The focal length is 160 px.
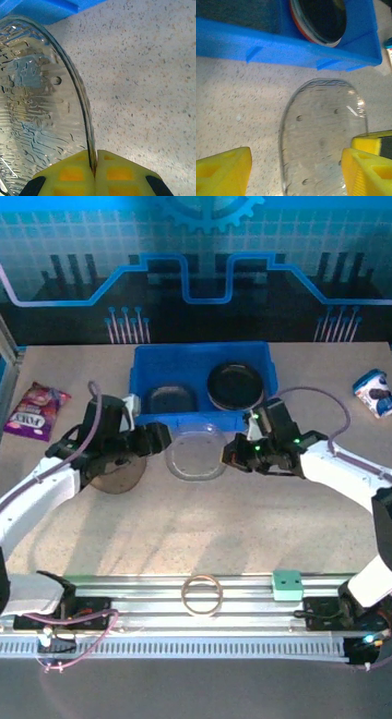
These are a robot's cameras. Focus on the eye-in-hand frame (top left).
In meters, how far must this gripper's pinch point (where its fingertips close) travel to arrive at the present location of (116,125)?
0.115

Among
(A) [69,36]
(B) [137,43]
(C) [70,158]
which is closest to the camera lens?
(C) [70,158]

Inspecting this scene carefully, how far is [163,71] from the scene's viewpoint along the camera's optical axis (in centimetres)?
16.2

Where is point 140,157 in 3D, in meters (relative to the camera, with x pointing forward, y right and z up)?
(0.187, 0.050, -0.070)

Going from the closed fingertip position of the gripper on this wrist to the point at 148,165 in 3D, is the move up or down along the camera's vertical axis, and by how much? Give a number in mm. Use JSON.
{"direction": "down", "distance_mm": 41}

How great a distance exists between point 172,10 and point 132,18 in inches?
1.65

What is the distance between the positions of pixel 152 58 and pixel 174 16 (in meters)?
0.042

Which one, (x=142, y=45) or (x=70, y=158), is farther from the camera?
(x=142, y=45)

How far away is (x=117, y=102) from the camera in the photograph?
200mm

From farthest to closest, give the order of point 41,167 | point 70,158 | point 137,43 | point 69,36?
point 69,36 > point 137,43 > point 41,167 > point 70,158

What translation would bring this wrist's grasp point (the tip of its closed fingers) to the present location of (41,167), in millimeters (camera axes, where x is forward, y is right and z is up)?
(42, -47, -25)

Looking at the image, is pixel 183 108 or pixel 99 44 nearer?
pixel 183 108

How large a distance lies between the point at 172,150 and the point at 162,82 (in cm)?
7.0

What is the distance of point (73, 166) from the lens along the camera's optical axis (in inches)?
2.77

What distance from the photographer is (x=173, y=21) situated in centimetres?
15.2

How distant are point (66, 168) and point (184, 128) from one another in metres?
0.128

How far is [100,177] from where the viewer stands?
62mm

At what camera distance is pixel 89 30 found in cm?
21.9

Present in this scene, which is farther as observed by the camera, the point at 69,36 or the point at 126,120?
the point at 69,36

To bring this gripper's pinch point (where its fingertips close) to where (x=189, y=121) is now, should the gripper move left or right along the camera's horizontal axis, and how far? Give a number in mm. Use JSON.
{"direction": "right", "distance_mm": 87}

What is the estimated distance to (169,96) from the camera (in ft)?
0.526

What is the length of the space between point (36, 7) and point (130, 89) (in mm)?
150

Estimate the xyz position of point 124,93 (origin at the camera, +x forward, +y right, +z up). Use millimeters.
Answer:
(193, 31, 6)

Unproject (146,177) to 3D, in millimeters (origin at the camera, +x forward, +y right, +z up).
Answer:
(62, 19, -31)

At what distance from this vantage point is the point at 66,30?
0.818 ft

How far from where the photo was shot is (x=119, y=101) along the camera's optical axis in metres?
0.198

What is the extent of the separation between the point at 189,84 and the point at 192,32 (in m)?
0.045
